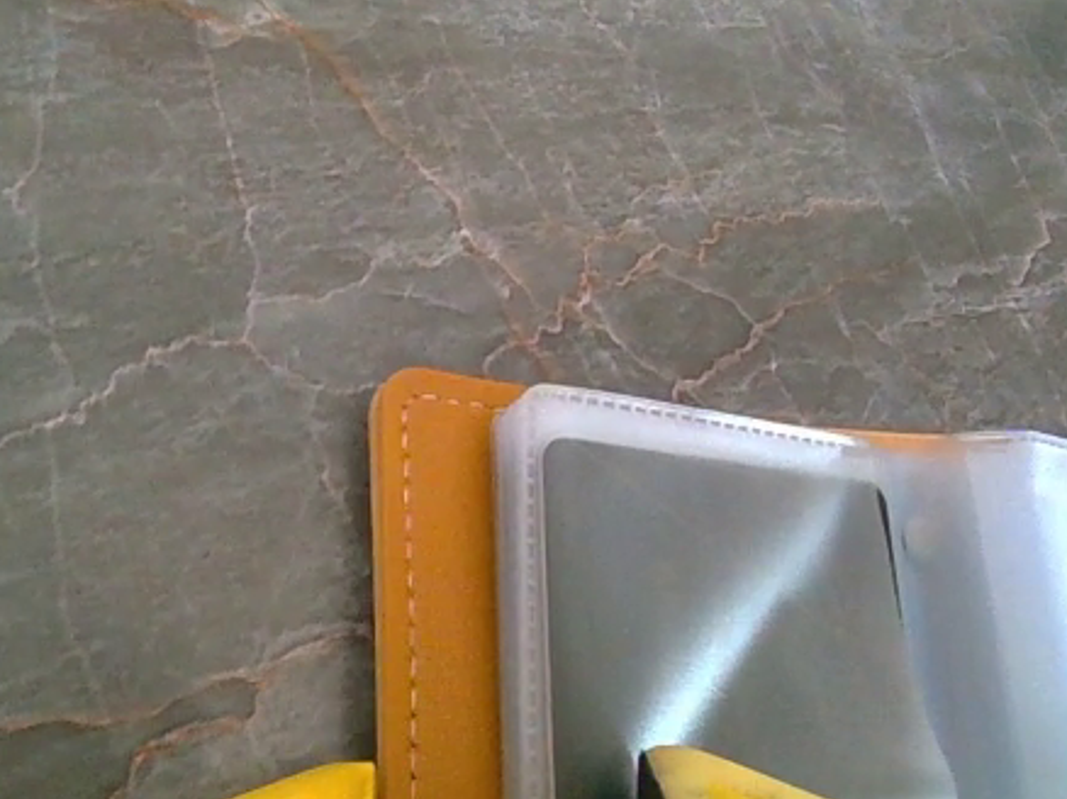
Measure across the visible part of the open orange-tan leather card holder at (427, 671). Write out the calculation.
Physical size ≈ 1.3 cm
Opposite edges: (376, 699), (497, 702)
Apparent size = sqrt((497 - 376)^2 + (702 - 699)^2) = 121 px
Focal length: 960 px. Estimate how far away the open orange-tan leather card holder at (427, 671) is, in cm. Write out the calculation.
Distance from the camera = focal length * physical size / apparent size = 960 * 1.3 / 121 = 10.3 cm
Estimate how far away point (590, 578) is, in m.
0.10
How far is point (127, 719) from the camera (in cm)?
9.0
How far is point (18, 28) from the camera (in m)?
0.10
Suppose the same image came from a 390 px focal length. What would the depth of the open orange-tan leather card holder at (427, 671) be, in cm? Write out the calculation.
Distance from the camera = focal length * physical size / apparent size = 390 * 1.3 / 121 = 4.2 cm
